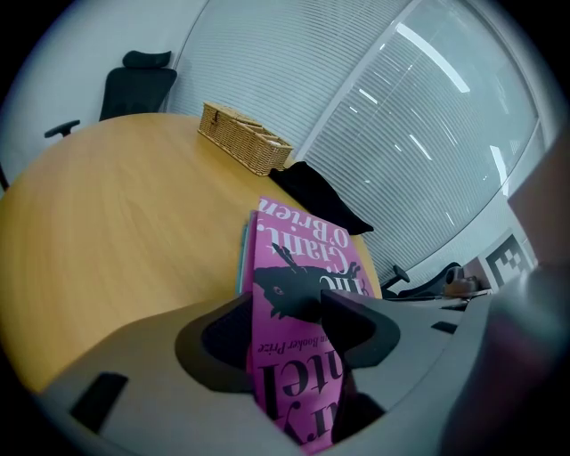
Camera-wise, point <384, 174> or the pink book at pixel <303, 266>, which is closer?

The pink book at pixel <303, 266> sits closer.

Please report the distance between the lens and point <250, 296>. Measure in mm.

The depth is 78mm.

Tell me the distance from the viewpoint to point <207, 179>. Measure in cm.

The camera is 22.2cm from point <207, 179>.

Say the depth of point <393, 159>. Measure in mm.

483mm.

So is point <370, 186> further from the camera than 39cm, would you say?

Yes.

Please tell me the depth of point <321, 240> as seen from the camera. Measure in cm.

It's roughly 15.6cm from the lens.

